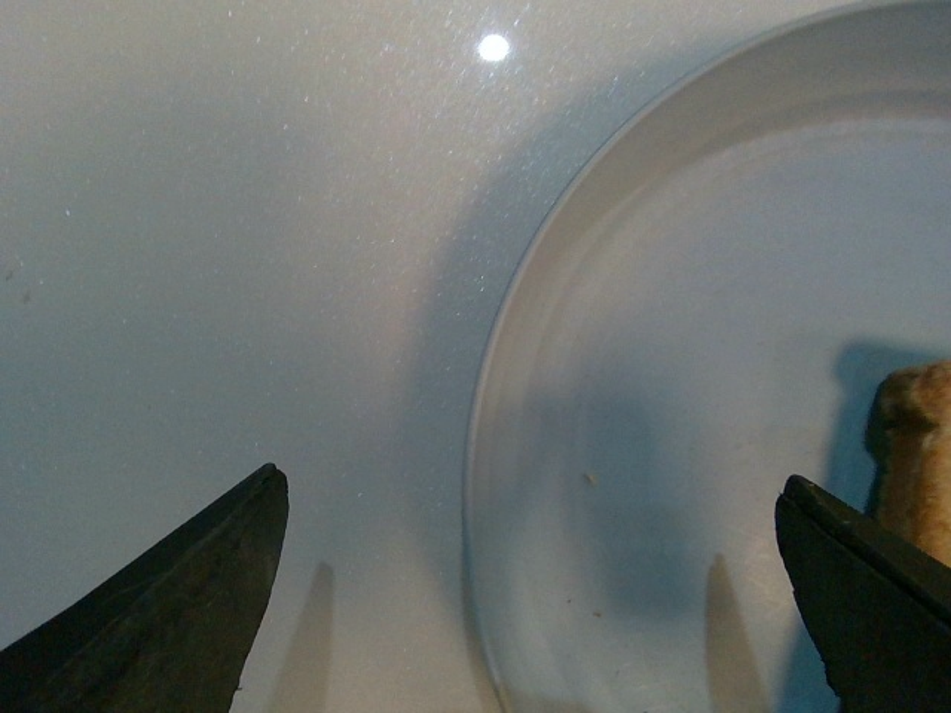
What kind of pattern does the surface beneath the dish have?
Fine, light speckles
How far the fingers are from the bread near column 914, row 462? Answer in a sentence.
That's about 0.079 m.
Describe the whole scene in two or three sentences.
A pale round dish with a raised rim sits on a light speckled surface, with part of a browned item that looks like baked food at the right edge. Two dark gripper fingers reach in from the bottom of the view. A small bright spot of light reflects off the surface near the top.
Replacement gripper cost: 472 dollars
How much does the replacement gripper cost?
472 dollars
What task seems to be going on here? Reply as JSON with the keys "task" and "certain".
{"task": "picking up or placing a browned food-like item on a plate", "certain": false}
